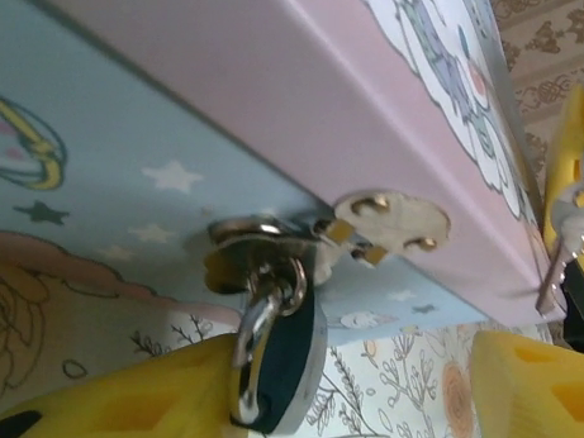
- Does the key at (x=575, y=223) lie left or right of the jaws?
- Right
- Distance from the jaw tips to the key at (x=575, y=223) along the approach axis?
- 0.9 in
